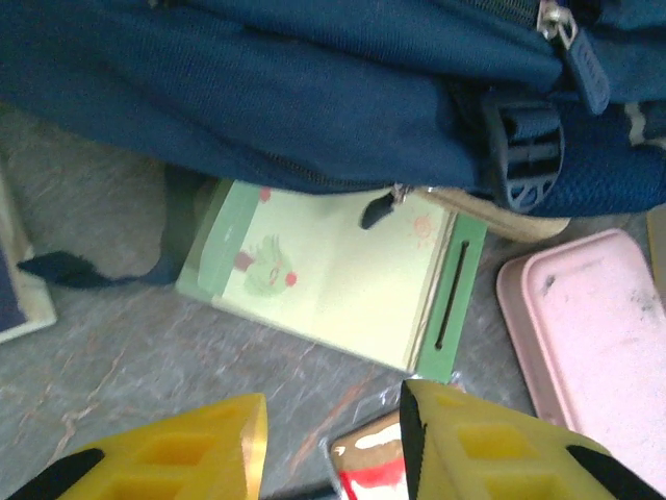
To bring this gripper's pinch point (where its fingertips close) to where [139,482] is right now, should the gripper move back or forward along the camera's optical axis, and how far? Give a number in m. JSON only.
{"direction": "back", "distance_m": 0.036}

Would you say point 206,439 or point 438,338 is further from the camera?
point 438,338

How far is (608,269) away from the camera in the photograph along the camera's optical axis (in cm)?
23.1

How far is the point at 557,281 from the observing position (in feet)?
0.727

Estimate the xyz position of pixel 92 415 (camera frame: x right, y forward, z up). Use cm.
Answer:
(-10.5, 18.1, -7.3)

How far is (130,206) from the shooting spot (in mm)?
200

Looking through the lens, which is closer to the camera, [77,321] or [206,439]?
[206,439]

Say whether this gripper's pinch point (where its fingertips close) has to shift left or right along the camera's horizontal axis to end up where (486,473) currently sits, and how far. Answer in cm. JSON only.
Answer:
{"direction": "right", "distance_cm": 2.1}

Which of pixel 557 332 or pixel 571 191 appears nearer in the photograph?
pixel 571 191

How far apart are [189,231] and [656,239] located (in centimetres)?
30.0

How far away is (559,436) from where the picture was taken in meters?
0.065

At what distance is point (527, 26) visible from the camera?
4.81 inches

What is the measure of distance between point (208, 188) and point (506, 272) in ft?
0.559

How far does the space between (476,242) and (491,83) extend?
0.361 ft

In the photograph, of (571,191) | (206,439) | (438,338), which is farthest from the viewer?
(438,338)

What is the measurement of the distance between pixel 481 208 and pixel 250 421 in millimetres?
182

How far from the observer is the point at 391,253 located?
21.3cm

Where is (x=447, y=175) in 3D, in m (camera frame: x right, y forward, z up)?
(0.040, 0.136, 0.025)

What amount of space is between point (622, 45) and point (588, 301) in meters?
0.132

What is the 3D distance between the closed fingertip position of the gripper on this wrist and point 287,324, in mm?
104

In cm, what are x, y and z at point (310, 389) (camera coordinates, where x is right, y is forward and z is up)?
(-0.9, 20.7, -7.0)

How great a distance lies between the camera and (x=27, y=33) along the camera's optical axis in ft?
0.378

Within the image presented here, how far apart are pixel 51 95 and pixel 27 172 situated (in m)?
0.087

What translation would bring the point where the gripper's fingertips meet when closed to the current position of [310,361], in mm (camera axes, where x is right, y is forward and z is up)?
(-10, 115, -22)

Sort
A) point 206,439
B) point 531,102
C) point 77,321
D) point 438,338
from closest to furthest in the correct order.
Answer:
point 206,439, point 531,102, point 77,321, point 438,338

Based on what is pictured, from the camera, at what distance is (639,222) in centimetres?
27.9

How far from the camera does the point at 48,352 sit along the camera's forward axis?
180mm
